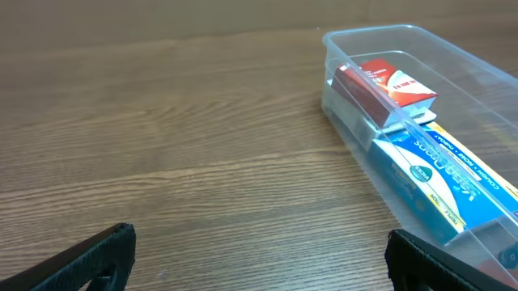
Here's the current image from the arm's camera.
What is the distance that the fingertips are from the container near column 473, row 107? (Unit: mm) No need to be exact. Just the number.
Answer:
305
